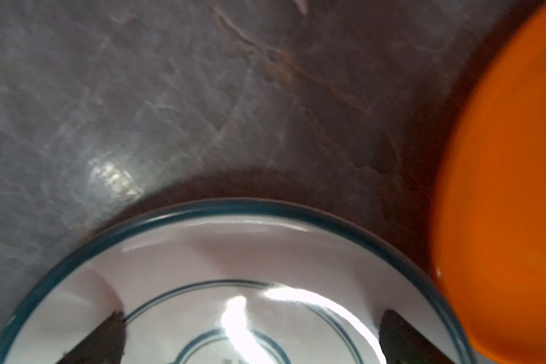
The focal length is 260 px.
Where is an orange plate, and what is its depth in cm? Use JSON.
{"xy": [528, 224], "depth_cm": 10.6}
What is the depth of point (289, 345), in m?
0.100
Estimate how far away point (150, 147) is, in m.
0.089
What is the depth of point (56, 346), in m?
0.087
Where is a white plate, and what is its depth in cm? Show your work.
Pixel: (253, 290)
Edges: (19, 305), (448, 305)
Apparent span = 448 - 19 = 429 px
Actual span ≈ 14.3 cm
Distance = focal length · actual span / apparent span = 260 · 14.3 / 429 = 8.7 cm
